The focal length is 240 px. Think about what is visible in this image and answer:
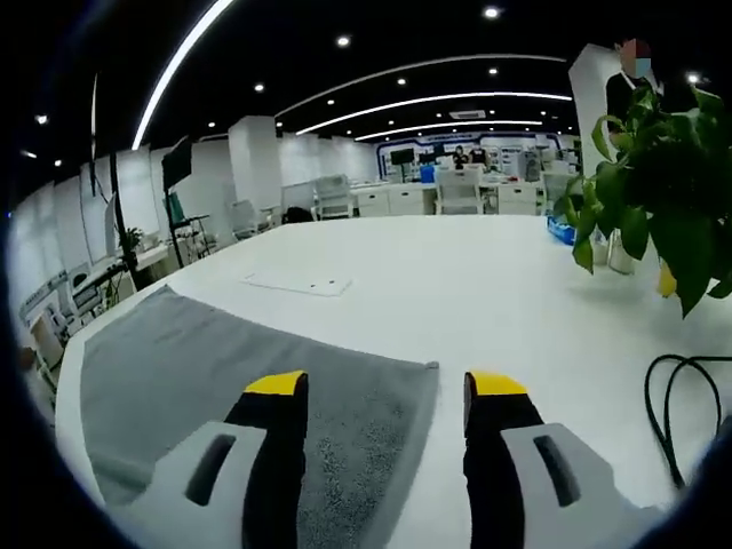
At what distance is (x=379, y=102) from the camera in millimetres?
4320

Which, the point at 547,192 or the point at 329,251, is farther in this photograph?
the point at 547,192

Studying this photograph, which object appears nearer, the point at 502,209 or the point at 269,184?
the point at 502,209

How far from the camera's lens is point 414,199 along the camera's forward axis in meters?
2.545

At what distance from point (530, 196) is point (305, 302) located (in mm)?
2418

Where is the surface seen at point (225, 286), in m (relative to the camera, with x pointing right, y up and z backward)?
(-0.334, -0.045, -0.455)

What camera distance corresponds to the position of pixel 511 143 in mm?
4843

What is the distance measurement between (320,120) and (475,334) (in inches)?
235.17

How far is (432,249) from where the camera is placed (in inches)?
19.60

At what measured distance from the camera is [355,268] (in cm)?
45.7

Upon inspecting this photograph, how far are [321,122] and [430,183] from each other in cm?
361.3

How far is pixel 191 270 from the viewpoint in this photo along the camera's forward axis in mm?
639

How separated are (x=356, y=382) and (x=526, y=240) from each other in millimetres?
488

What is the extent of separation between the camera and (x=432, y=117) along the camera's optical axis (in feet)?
16.444

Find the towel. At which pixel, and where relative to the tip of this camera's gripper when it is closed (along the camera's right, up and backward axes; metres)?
[195,366], offset (-0.236, -0.068, -0.086)

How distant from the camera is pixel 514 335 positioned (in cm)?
21.7

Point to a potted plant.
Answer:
(663,195)

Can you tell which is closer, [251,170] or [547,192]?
[547,192]

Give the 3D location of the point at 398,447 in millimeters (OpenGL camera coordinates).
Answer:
(14, -123, -130)
